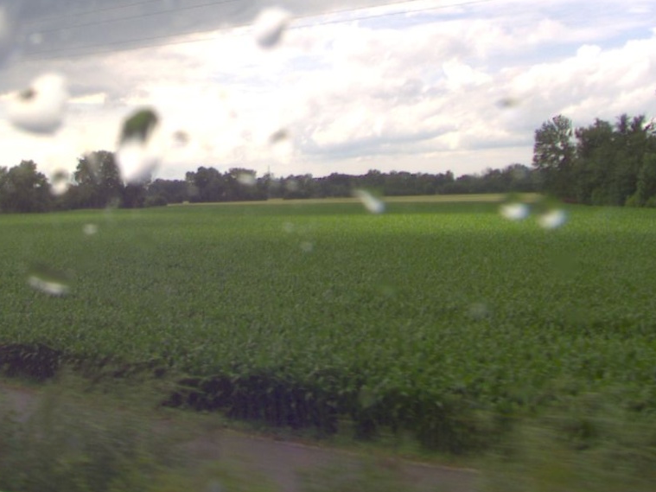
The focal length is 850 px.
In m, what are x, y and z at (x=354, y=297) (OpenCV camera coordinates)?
(1.03, 2.09, 37.97)

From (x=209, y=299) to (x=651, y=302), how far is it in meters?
17.5

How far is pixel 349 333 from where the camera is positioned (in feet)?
94.5

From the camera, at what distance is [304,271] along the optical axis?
163 feet

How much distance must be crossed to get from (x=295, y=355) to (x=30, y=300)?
1939cm

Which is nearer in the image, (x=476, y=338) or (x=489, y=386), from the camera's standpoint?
(x=489, y=386)

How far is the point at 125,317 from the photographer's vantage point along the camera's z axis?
102ft

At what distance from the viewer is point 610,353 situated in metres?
25.9

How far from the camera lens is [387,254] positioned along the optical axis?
6212 centimetres

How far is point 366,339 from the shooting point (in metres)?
26.7

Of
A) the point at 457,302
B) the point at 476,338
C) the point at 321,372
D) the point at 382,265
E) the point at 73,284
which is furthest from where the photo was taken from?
the point at 382,265

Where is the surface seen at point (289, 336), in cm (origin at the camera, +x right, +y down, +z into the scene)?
(-125, 276, 2720)

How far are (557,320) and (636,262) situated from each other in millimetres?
26155

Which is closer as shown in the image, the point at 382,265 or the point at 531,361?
the point at 531,361

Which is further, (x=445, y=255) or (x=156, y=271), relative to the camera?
(x=445, y=255)

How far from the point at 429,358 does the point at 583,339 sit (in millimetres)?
6641

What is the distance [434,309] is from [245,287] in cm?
1187

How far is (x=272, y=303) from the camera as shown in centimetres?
3647

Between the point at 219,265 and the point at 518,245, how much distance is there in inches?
1113

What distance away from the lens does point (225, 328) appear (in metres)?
27.8

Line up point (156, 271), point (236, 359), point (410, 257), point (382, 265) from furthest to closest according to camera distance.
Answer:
point (410, 257) > point (382, 265) > point (156, 271) > point (236, 359)

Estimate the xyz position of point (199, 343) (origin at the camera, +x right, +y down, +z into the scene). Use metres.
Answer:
(-3.88, 2.86, 25.67)

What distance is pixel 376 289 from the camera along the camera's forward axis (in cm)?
4030
